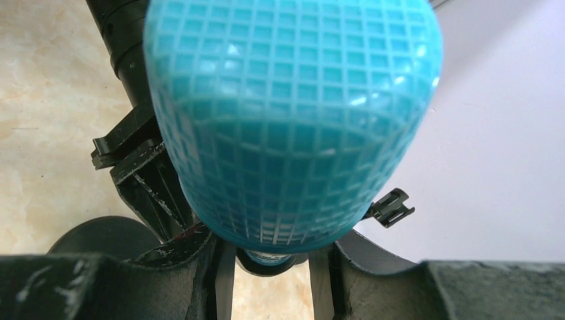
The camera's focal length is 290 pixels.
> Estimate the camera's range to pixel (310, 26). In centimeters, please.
5.4cm
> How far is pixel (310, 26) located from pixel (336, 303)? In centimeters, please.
6.8cm
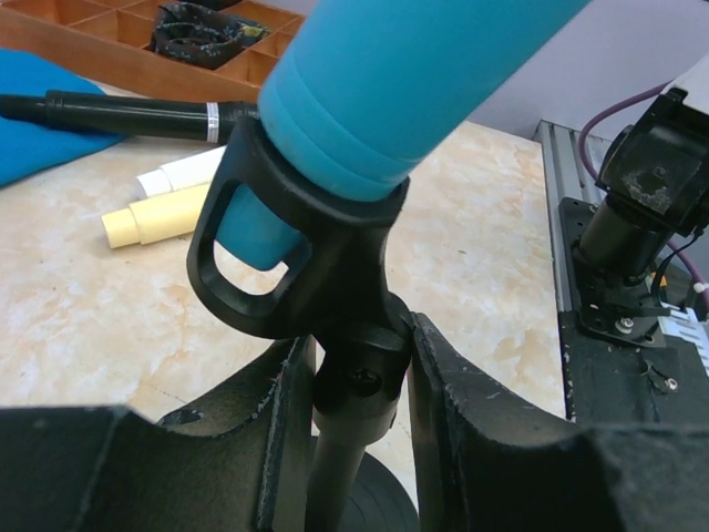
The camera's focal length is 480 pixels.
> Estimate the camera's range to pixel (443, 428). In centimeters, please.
9.5cm
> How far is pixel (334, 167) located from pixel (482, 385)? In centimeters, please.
5.1cm
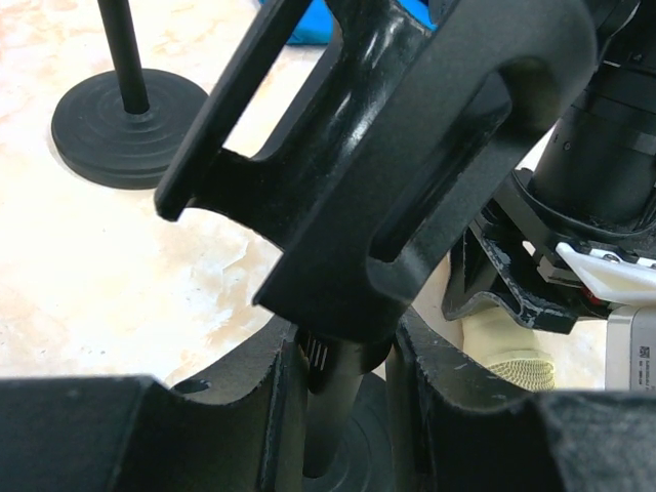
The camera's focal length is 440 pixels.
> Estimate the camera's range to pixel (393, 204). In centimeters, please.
7.5cm
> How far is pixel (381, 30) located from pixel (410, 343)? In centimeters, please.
6.5cm
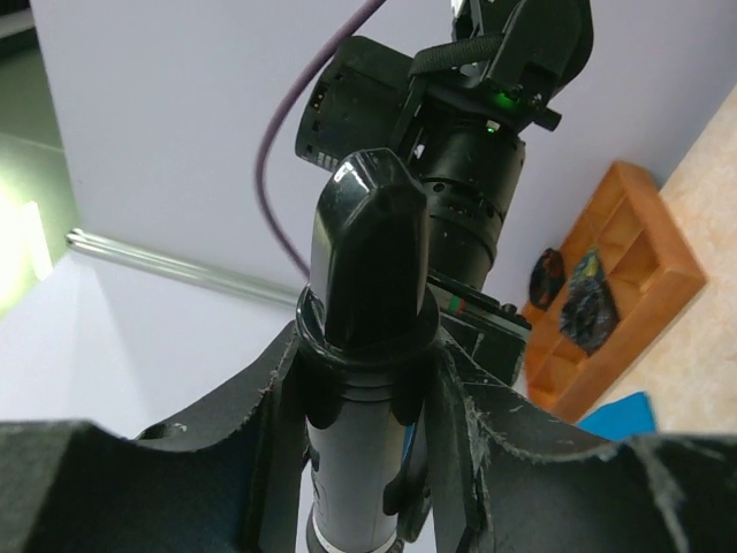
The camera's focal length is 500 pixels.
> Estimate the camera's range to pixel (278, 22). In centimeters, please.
69.0cm
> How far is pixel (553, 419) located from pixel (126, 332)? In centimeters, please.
91.3cm
